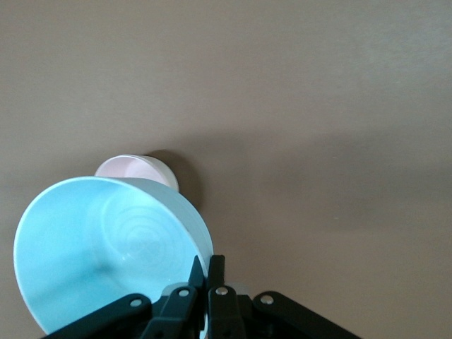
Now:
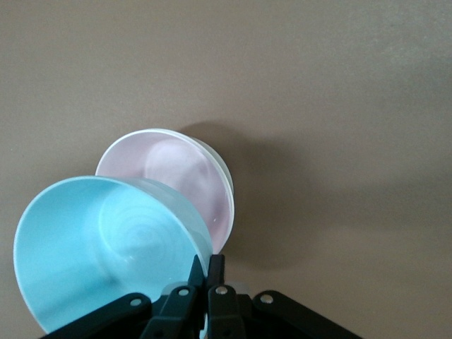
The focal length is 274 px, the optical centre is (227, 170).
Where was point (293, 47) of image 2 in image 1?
[218, 112]
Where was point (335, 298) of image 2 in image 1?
[237, 263]
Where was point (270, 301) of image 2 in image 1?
on the gripper
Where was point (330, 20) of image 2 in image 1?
[239, 101]
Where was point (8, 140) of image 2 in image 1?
[35, 143]
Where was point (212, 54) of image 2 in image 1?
[172, 109]
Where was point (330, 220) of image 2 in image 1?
[235, 215]
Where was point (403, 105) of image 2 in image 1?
[276, 154]
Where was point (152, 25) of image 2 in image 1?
[137, 86]
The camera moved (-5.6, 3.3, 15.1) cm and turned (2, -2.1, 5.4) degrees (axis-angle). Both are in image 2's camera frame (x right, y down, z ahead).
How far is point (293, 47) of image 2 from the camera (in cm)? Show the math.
In image 1: (218, 112)
Lens distortion: small
Without the rotation = (218, 112) rotated by (-2, 2.1, -5.4) degrees = (223, 123)
Shift in y = 123 - 47 = 76 px
Pixels from centre = 123 - 170 = -47 px
Depth = (focal length × move down - pixels from centre × move ahead) / shift = (274 × 3.3 - (-47) × 15.1) / 76 = (904.2 - (-709.7)) / 76 = 1613.9 / 76 = 21.2 cm
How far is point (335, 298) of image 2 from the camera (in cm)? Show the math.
In image 1: (237, 263)
Lens distortion: small
Without the rotation = (237, 263) rotated by (-2, 2.1, -5.4) degrees = (257, 272)
Shift in x = 257 - 335 = -78 px
Pixels from centre = 257 - 227 = 30 px
Depth = (focal length × move right - pixels from centre × move ahead) / shift = (274 × (-5.6) - 30 × 15.1) / (-78) = (-1534.4 - 453) / (-78) = -1987.4 / (-78) = 25.5 cm
